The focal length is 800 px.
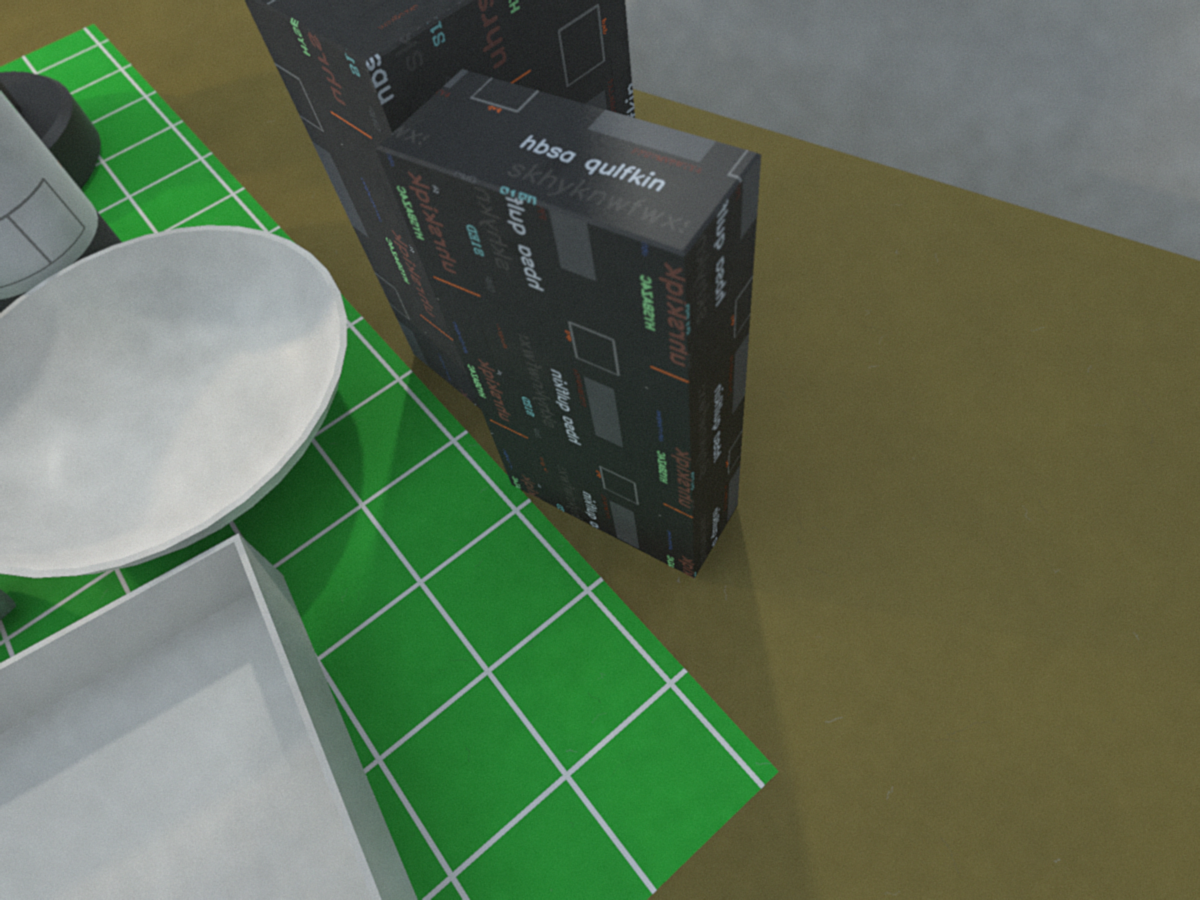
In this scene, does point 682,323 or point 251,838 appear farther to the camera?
point 251,838

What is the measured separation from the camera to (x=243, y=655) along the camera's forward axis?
0.306m

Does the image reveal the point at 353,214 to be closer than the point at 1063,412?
Yes

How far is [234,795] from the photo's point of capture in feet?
0.911

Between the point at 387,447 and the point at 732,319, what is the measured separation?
0.196 meters

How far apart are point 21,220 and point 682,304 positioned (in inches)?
13.35

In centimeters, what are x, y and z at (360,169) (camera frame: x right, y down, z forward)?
(-8.0, -9.4, 26.7)

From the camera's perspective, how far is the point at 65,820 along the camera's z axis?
0.280m

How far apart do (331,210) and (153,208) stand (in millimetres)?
112

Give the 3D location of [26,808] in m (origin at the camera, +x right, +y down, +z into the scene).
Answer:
(-0.203, 0.127, 0.283)

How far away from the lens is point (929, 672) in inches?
10.91

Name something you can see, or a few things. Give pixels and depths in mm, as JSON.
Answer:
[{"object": "bowl", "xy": [159, 394], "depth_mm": 382}]

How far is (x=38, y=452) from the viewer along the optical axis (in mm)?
360

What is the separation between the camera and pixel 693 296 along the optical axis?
7.10 inches

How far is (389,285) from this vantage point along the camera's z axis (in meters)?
0.334

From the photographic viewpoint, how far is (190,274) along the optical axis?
393 millimetres

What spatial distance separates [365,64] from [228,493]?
206 millimetres
